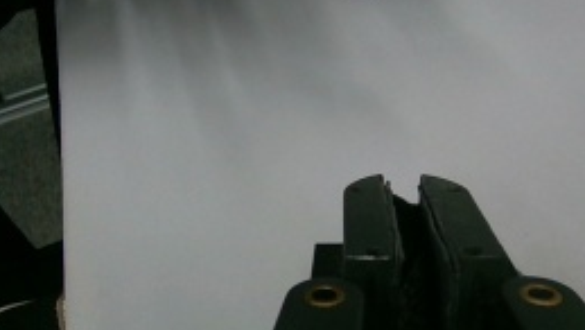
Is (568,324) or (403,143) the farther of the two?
(403,143)

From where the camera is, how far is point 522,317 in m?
0.059

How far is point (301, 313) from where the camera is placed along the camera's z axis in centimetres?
6.6

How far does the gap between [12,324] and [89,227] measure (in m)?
0.101

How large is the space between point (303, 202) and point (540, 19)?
0.429 ft

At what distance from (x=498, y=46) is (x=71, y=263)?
182mm

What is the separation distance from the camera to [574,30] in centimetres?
19.4

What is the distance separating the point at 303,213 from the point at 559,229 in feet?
0.274

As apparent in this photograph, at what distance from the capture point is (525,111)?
17.4 centimetres

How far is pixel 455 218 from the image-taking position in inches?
3.42

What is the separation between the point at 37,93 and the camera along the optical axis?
4.216ft

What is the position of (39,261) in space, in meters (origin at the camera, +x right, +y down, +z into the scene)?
(-0.162, 0.063, 0.340)

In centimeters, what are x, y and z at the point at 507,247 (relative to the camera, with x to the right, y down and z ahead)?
(6.7, 2.6, 14.5)

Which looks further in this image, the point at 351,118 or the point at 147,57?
the point at 147,57

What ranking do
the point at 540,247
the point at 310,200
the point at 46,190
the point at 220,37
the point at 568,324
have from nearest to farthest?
the point at 568,324 → the point at 540,247 → the point at 310,200 → the point at 220,37 → the point at 46,190

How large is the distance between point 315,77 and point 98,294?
0.114m

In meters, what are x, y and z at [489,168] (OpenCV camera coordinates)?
(0.068, 0.001, 0.164)

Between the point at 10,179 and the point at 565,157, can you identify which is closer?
the point at 565,157

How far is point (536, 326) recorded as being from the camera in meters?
0.057

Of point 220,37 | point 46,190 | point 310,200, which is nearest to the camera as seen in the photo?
point 310,200

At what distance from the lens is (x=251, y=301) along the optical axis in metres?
0.154

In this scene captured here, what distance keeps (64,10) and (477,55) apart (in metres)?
0.207

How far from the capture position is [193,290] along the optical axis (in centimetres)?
16.1
